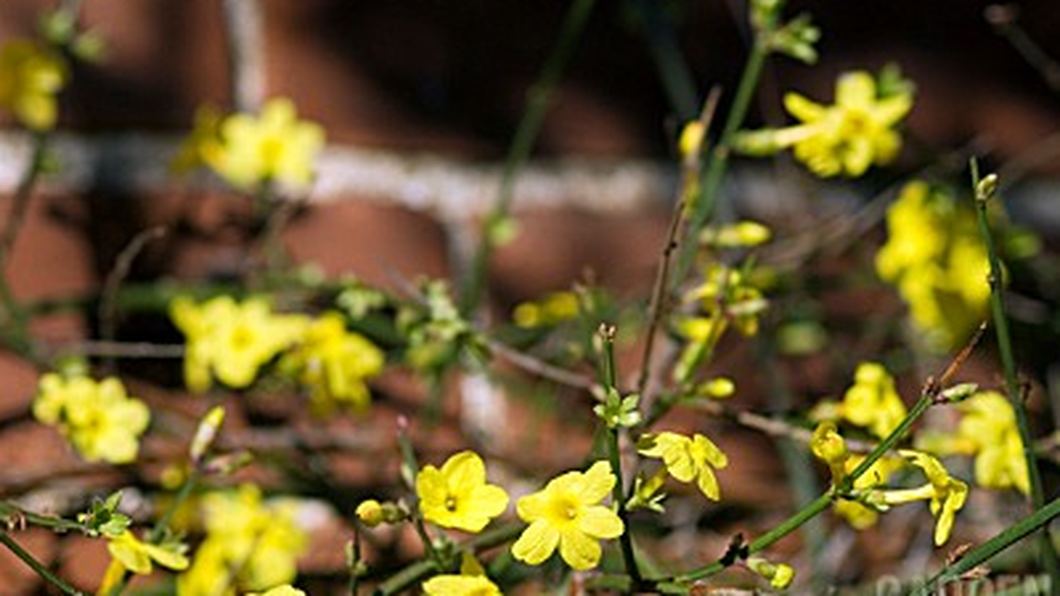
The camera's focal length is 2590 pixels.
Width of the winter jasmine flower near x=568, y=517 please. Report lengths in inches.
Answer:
about 0.9 inches
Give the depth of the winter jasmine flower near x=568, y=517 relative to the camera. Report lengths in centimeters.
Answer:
about 49.1 centimeters
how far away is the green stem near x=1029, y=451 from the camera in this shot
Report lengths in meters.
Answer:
about 0.511 meters
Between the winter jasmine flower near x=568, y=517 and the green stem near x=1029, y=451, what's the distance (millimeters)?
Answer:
about 94 millimeters
